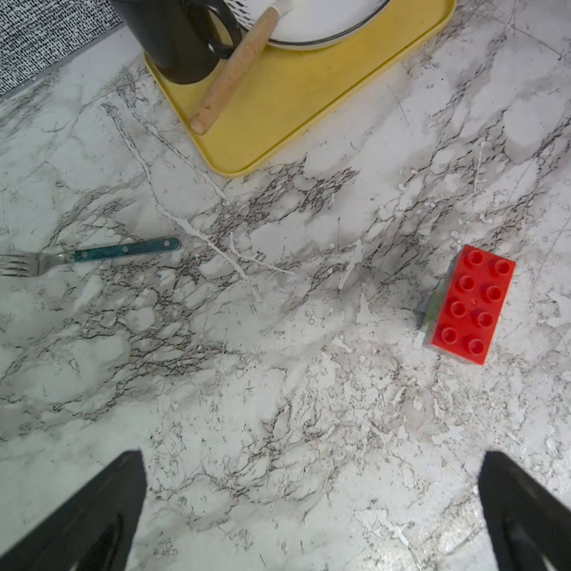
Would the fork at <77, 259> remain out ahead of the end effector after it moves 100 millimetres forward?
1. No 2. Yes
2
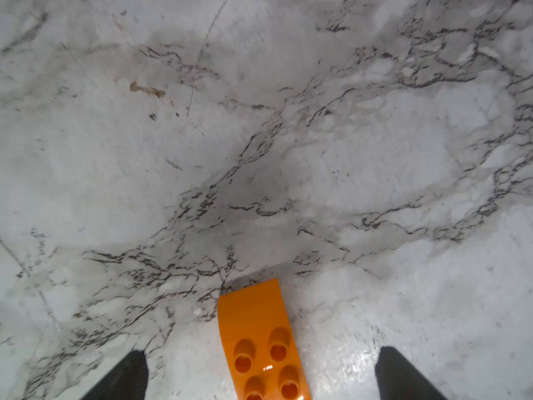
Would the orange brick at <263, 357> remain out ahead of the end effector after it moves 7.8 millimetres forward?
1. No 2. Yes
2
